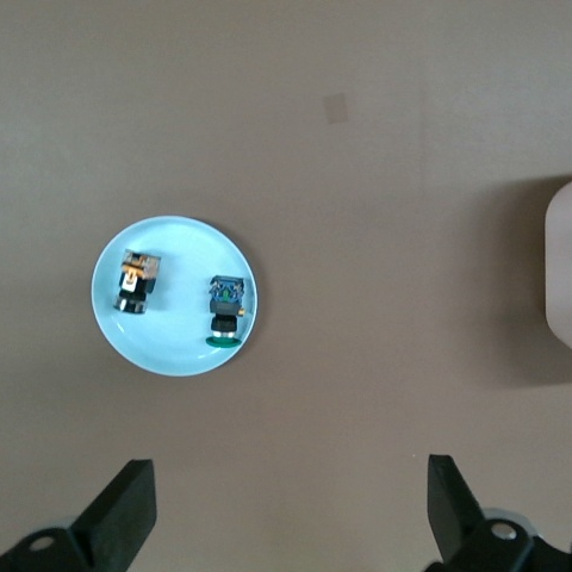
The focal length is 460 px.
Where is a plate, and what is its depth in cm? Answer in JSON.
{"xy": [175, 347], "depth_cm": 54.1}
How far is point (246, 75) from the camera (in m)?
0.485
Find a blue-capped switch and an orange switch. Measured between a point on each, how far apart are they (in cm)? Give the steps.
Blue-capped switch: pixel (225, 312), depth ≈ 50.9 cm
Orange switch: pixel (138, 281), depth ≈ 49.1 cm
Offset across the image ≈ 9.5 cm
Depth offset = 50.9 − 49.1 = 1.8 cm
Total distance = √(offset across the image² + depth offset²) = √(9.5² + 1.8²) = 9.7 cm
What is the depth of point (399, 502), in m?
0.603
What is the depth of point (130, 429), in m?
0.567
